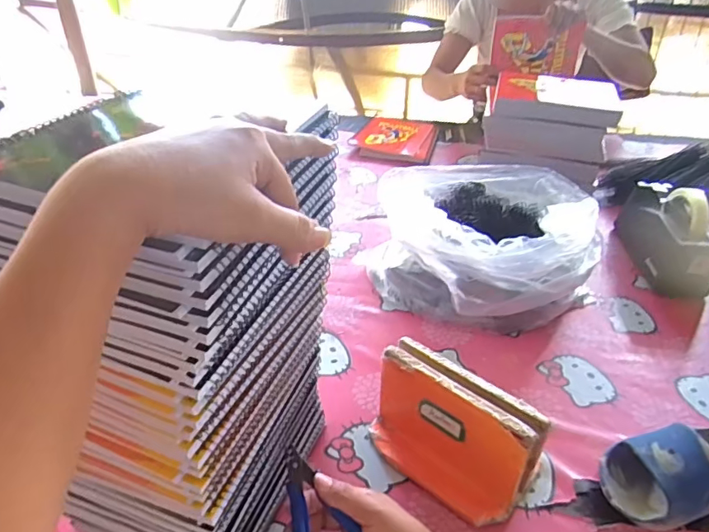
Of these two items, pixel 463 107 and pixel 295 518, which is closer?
pixel 295 518

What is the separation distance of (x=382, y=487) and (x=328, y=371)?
0.536 feet

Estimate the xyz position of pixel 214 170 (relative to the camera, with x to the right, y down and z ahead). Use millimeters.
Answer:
(-64, -44, 239)

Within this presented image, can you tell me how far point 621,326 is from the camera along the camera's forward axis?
2.366 ft

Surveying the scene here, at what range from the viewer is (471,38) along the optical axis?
1491 mm

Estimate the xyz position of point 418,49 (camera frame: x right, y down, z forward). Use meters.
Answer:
(0.223, -0.757, 1.837)

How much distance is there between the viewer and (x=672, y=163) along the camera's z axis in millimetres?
1005

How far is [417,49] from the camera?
183.9 cm

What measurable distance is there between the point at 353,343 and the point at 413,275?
124 mm

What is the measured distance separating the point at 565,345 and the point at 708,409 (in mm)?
169

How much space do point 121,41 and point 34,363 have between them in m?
1.844

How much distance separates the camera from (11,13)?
6.215 ft

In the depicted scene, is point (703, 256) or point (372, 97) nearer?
point (703, 256)

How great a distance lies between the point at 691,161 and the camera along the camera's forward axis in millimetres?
1014

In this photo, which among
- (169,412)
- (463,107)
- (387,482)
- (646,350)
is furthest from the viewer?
(463,107)

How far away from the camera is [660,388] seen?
630 millimetres

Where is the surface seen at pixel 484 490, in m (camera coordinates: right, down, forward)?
(0.120, 0.207, 0.484)

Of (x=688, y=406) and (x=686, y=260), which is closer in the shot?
(x=688, y=406)

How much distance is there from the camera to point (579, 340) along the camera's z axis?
69.4 centimetres

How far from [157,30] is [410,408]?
1724 millimetres

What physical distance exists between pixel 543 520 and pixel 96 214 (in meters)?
0.474

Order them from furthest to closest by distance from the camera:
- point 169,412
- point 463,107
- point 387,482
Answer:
point 463,107, point 387,482, point 169,412

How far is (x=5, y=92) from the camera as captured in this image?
196.2cm
